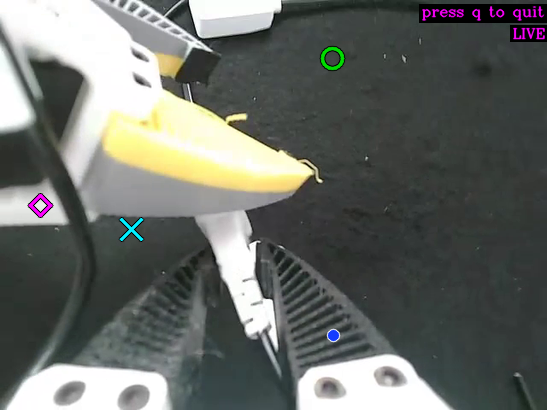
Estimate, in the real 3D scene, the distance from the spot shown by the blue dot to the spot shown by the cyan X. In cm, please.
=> 15.0
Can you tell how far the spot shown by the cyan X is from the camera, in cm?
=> 20.8
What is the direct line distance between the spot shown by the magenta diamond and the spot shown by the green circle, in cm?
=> 22.0
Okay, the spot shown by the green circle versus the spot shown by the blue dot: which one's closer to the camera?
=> spot shown by the blue dot
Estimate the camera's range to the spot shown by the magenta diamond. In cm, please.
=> 7.8
